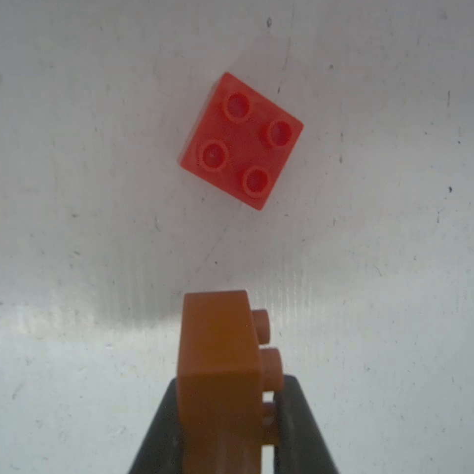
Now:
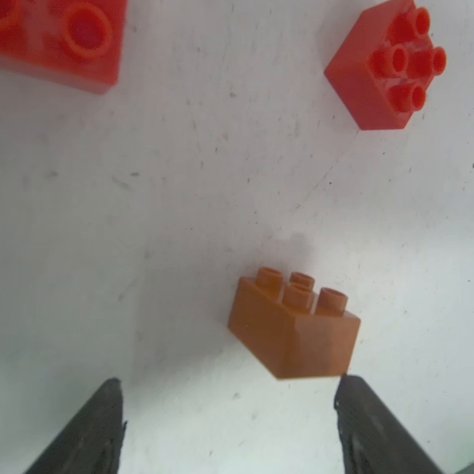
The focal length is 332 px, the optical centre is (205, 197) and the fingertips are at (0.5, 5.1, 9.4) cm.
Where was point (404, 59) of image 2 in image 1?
[222, 151]
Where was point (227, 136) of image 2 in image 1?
[78, 251]
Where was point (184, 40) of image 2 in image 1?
[13, 187]
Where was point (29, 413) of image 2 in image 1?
out of view
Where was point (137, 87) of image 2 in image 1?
out of view
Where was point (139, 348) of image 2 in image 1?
[42, 433]
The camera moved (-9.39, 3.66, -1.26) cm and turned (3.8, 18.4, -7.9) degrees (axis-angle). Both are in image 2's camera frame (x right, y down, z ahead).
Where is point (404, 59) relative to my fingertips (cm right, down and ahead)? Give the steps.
Match in image 1: (222, 151)
Lens distortion: small
Corrected for the turn = (222, 151) rotated by (-3.8, -18.4, 7.9) degrees = (119, 168)
Parallax in x = 119 - 404 = -285 px
Pixels from centre = 119 - 205 = -86 px
Depth = (focal length · move right - pixels from centre · move ahead) / parallax = (332 · (-9.39) - (-86) · (-1.26)) / (-285) = (-3117.48 - 108.36) / (-285) = -3225.84 / (-285) = 11.3 cm
Right of the camera ≈ 6.8 cm
Down from the camera ≈ -4.4 cm
Offset = (right, down, depth) - fingertips = (6.8, -4.4, 11.3) - (0.5, 5.1, 9.4) = (6.3, -9.5, 1.9) cm
Would the fingertips close on that exact spot? no
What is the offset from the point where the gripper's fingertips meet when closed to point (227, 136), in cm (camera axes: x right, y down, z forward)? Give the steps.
Match in image 1: (78, 251)
Lens distortion: small
Corrected for the turn = (78, 251) rotated by (-3.8, -18.4, 7.9) degrees = (-80, 257)
Parallax in x = -80 - 227 = -307 px
Pixels from centre = -80 - 205 = -285 px
Depth = (focal length · move right - pixels from centre · move ahead) / parallax = (332 · (-9.39) - (-285) · (-1.26)) / (-307) = (-3117.48 - 359.1) / (-307) = -3476.58 / (-307) = 11.3 cm
Right of the camera = (x - centre x) · depth / focal length = (227 - 205) · 11.3 / 332 = 0.7 cm
Down from the camera = (y - centre y) · depth / focal length = (136 - 197) · 11.3 / 332 = -2.1 cm
Offset = (right, down, depth) - fingertips = (0.7, -2.1, 11.3) - (0.5, 5.1, 9.4) = (0.2, -7.2, 1.9) cm
Would the fingertips close on that exact spot? no
